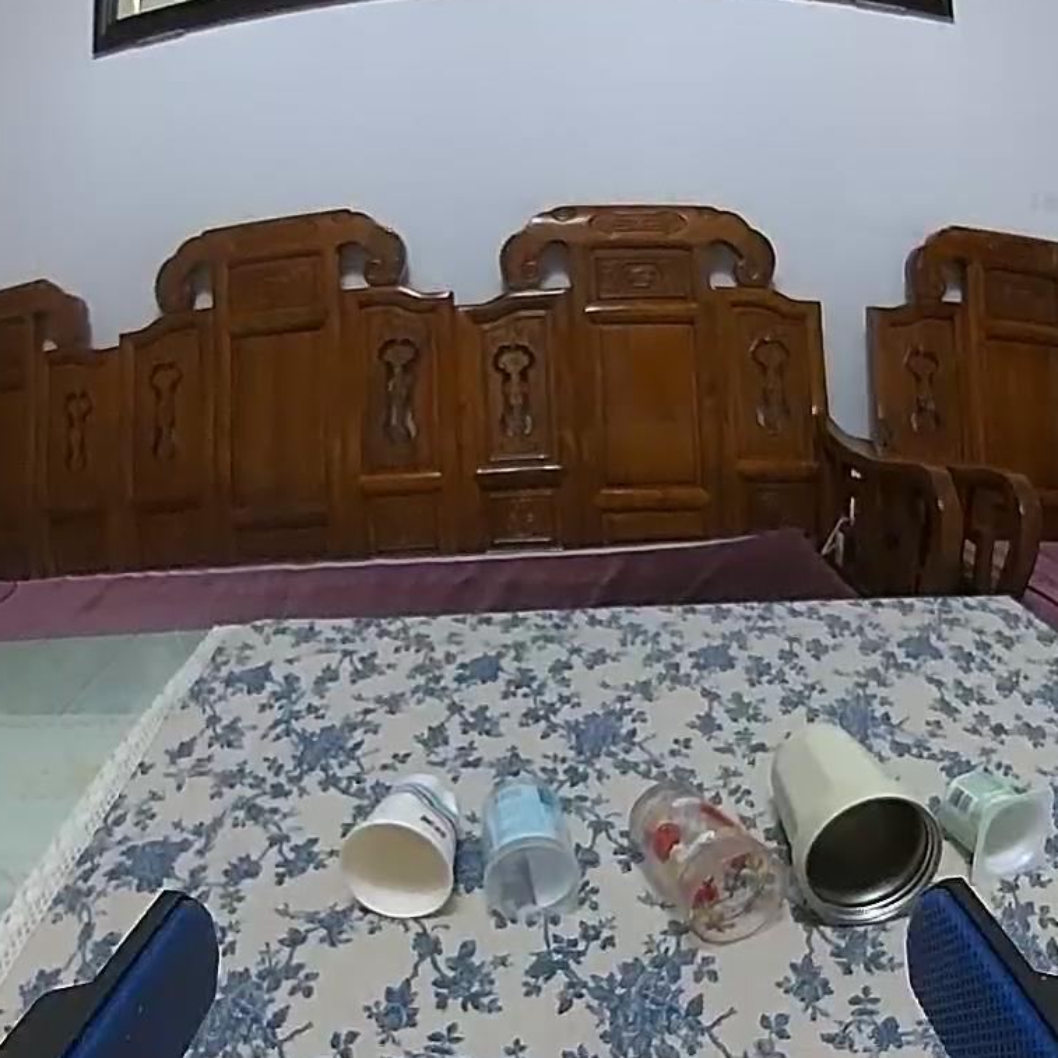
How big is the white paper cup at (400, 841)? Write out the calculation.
Real size ~ 9.2 cm
Edges: (391, 915), (409, 775)
Size in pixels = sqrt((409 - 391)**2 + (915 - 775)**2) = 141 px
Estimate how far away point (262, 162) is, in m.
1.436
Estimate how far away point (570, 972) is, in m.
0.468
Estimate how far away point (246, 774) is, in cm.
67.1
